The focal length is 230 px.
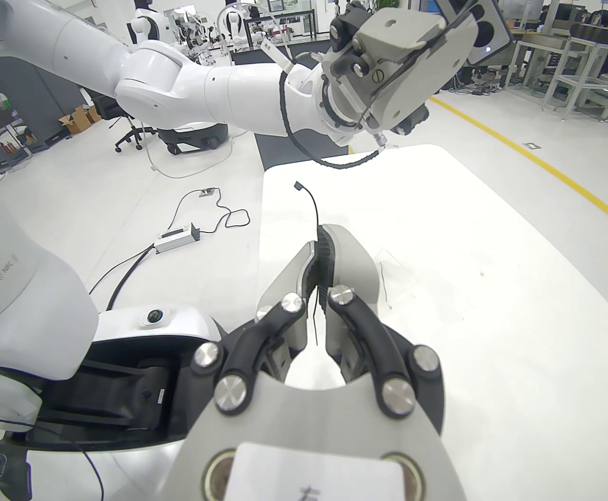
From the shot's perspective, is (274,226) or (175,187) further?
(175,187)

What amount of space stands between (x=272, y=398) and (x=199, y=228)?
5.641 ft

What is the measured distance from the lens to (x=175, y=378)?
27.77 inches

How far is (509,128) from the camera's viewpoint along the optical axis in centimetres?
231.6

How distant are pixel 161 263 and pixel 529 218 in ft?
7.891

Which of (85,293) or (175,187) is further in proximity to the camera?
(175,187)

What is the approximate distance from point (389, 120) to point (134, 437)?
0.926 metres

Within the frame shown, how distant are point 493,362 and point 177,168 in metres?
2.795

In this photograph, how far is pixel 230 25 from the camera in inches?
134.33

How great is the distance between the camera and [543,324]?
0.320m

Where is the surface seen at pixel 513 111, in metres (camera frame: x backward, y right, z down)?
(-2.600, 2.544, -1.524)

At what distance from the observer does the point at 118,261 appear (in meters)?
1.444

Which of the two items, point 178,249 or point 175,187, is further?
point 175,187

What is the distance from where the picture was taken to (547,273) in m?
0.376

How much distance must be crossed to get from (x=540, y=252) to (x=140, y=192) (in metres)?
2.658

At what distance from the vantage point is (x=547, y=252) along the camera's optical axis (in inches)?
15.90

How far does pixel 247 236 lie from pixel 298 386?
126.7 centimetres

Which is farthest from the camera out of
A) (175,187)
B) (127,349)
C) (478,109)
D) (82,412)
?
(478,109)

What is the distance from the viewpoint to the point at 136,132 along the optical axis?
297.9 centimetres

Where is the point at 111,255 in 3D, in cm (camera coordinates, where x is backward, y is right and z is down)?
(-148.8, -133.5, 13.5)

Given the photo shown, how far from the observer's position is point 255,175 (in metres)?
2.090

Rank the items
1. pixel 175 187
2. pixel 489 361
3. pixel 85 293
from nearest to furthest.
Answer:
pixel 489 361
pixel 85 293
pixel 175 187

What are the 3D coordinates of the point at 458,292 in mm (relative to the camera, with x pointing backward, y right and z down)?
(-380, 262, 95)
